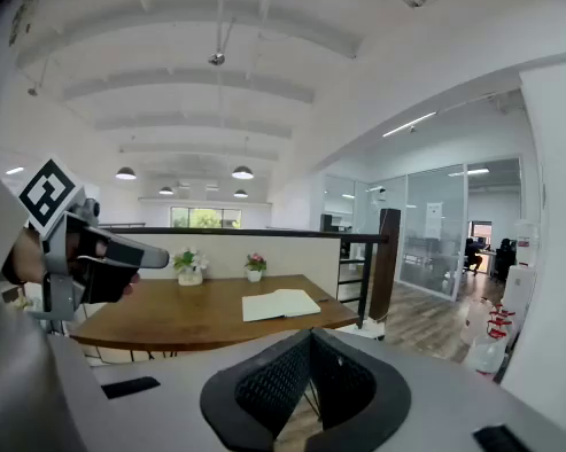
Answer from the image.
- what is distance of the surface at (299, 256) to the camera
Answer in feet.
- 3.6 ft
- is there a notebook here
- yes
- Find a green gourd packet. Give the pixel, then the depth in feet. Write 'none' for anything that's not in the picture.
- none
